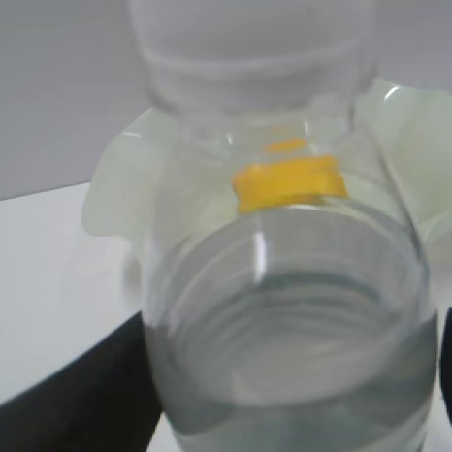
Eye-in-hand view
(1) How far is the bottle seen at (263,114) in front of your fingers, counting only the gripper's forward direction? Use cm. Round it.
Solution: 23 cm
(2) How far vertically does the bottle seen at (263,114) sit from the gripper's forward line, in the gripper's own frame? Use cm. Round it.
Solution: 2 cm up
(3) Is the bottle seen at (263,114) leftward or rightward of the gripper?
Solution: Left
